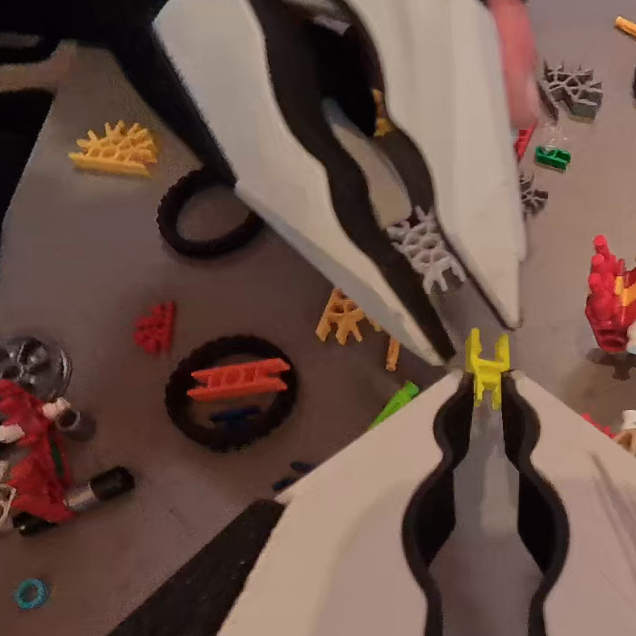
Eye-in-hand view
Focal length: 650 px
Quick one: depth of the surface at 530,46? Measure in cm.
Roughly 17cm.

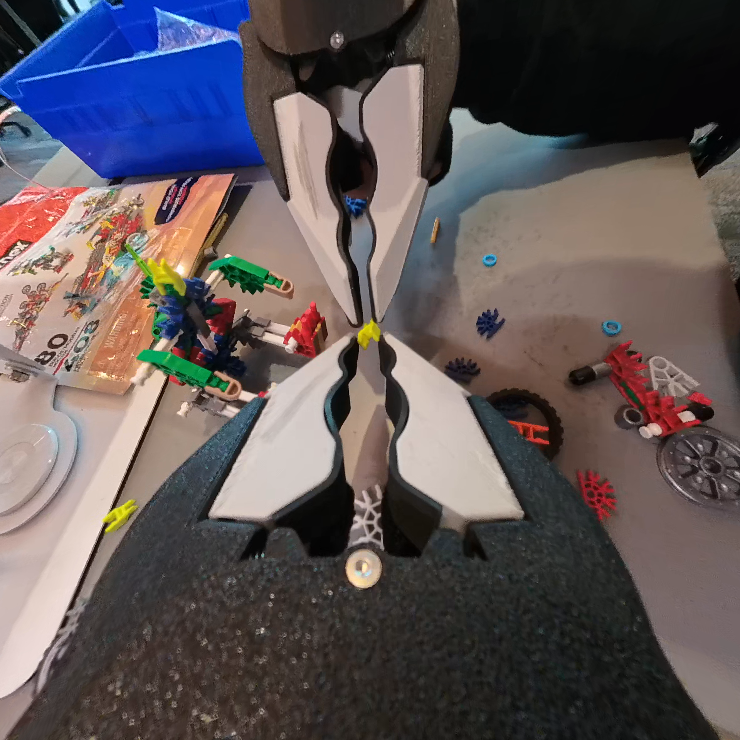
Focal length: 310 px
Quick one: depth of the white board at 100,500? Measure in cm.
Roughly 20cm.

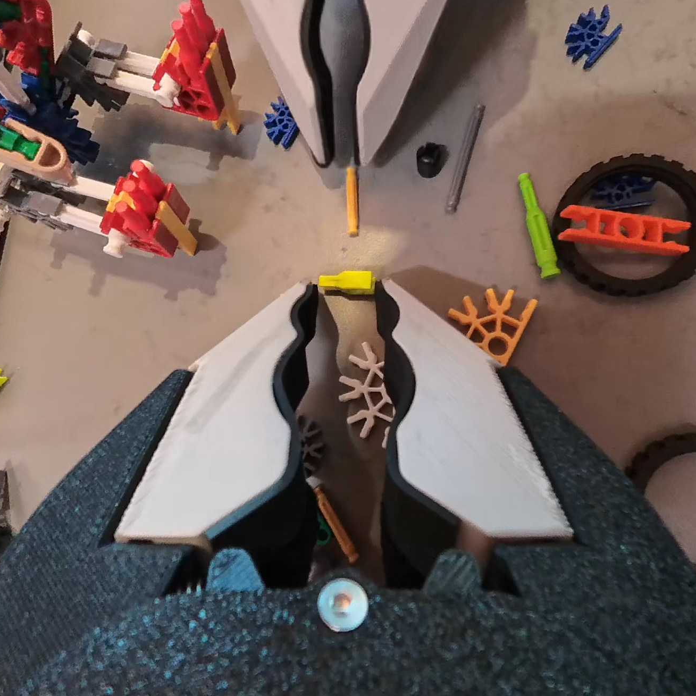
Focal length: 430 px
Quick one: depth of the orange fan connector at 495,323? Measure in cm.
Roughly 14cm.

